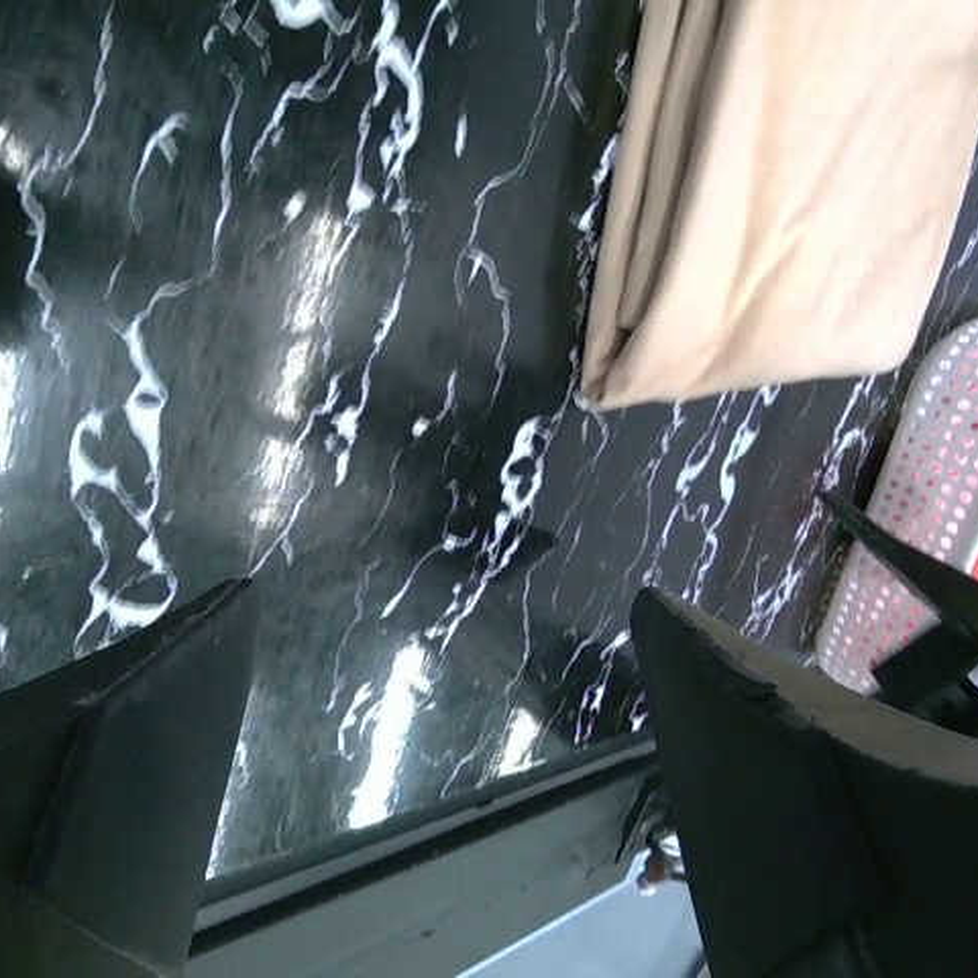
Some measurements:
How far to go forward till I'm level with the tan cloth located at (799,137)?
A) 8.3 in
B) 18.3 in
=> A) 8.3 in
